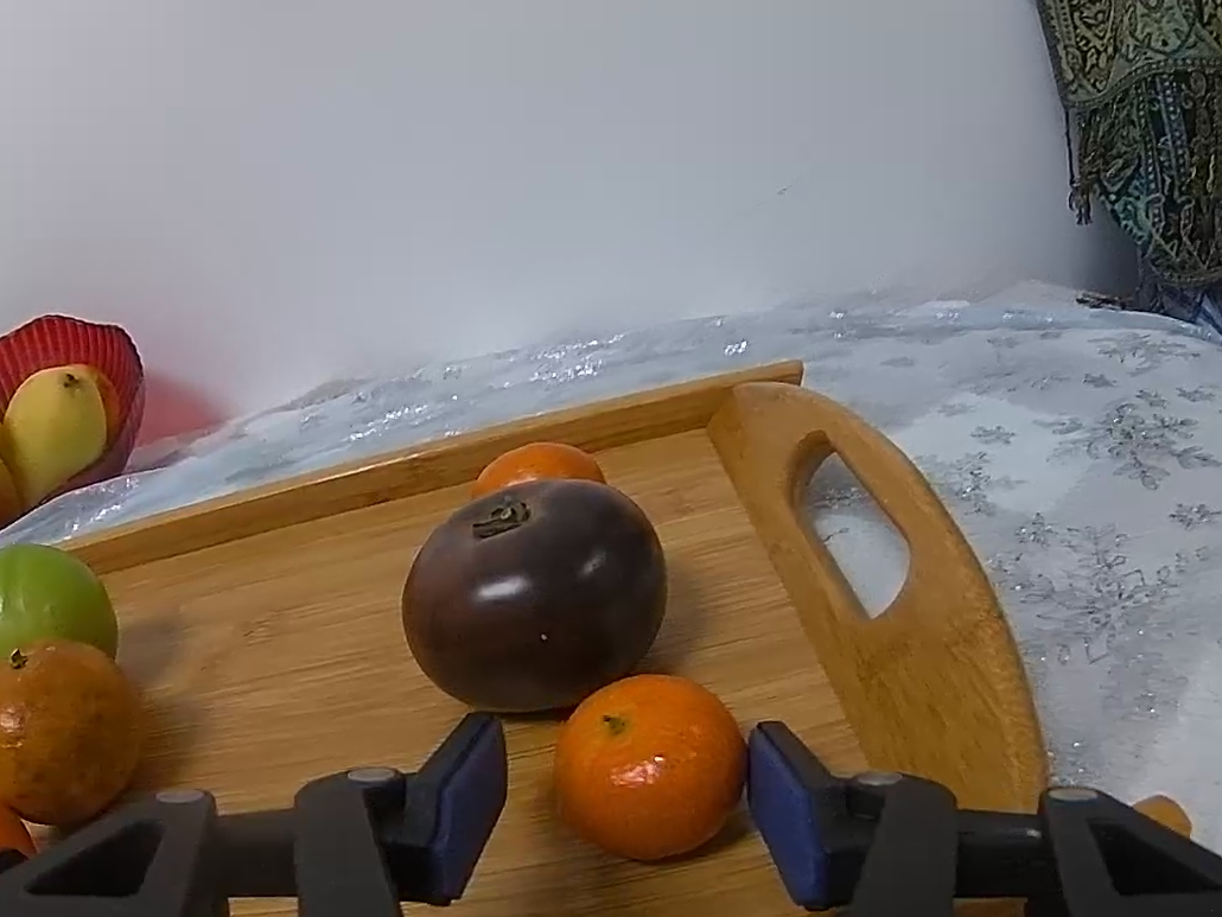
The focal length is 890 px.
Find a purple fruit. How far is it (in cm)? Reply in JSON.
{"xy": [536, 596], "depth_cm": 19.4}
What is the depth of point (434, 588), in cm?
20.6
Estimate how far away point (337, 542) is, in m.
0.323
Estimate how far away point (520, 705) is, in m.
0.207
